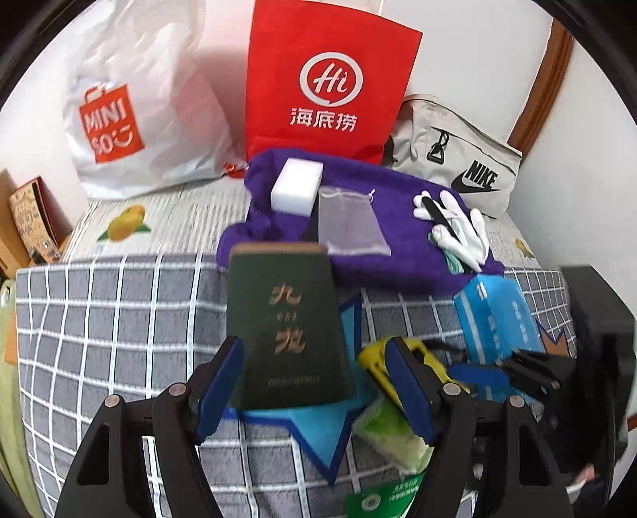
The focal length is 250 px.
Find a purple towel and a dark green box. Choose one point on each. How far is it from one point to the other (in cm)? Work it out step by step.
Purple towel: at (397, 239), depth ~ 30.5 cm
Dark green box: at (288, 326), depth ~ 15.3 cm
Gap in the image plane ~ 14.9 cm
Depth gap = 30.5 - 15.3 = 15.2 cm
Straight-line distance = sqrt(gap in the image plane**2 + depth gap**2) = sqrt(14.9**2 + 15.2**2) = 21.3 cm
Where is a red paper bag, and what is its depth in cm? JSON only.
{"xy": [326, 88], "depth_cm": 25.9}
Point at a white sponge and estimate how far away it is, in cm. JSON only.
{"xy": [297, 185], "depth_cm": 27.9}
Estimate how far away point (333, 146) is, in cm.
34.0
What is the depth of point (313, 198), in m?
0.281
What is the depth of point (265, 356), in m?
0.139
